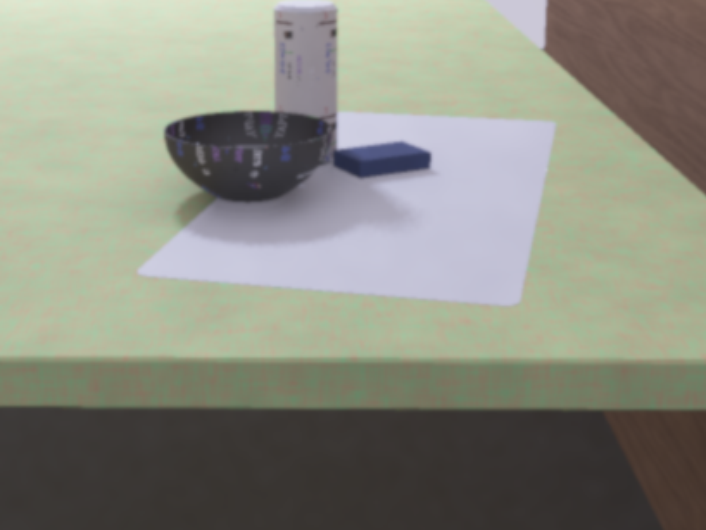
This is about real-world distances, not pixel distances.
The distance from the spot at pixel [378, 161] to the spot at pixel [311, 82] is 86 millimetres.
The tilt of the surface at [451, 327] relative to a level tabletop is 0 deg.
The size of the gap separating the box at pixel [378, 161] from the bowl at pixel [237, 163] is 39 millimetres.
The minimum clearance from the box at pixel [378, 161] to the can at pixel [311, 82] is 5 millimetres.
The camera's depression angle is 19 deg.
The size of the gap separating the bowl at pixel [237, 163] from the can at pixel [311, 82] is 19 millimetres.
